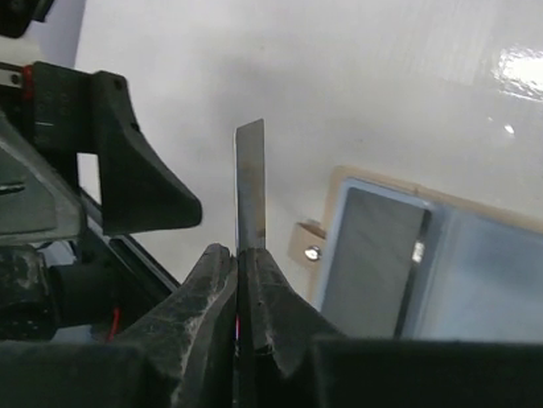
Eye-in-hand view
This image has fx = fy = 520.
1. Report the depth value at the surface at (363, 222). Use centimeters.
29.3 cm
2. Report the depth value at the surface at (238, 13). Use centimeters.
40.2 cm
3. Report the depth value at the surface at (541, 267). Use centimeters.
22.9 cm
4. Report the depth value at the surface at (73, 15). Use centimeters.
68.2 cm
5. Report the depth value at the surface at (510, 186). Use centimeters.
24.5 cm
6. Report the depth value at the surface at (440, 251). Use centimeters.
26.2 cm
